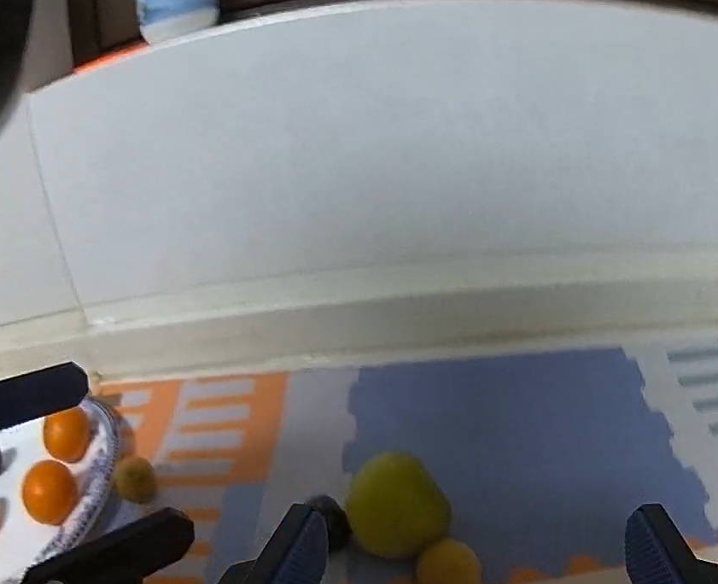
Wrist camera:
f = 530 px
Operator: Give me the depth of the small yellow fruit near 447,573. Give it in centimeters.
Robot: roughly 19.2 cm
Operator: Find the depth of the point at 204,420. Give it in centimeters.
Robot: roughly 34.7 cm
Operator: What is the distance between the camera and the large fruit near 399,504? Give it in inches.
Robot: roughly 8.2 in
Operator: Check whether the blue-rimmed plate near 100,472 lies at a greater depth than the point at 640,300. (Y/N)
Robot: N
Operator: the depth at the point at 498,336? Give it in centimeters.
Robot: roughly 37.9 cm
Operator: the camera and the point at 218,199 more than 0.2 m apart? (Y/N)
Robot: Y
